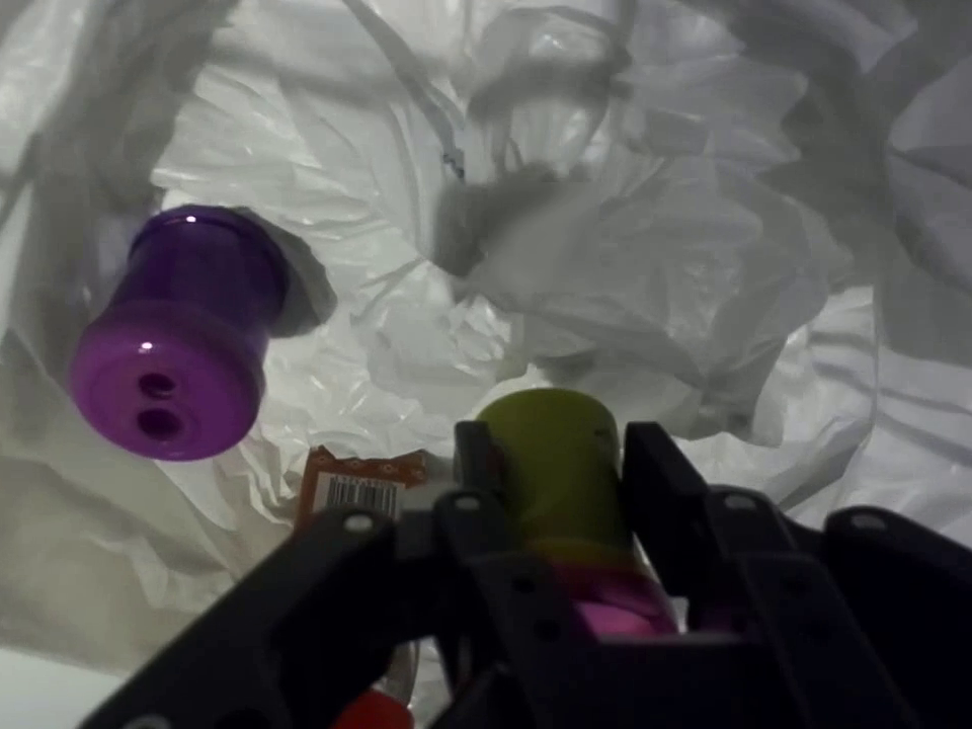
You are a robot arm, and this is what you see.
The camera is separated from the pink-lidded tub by 5.9 inches.
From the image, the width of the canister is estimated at 1.5 inches.
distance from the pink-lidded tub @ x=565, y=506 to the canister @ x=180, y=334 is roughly 3.7 inches
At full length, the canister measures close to 2.7 inches.
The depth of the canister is 6.8 inches.
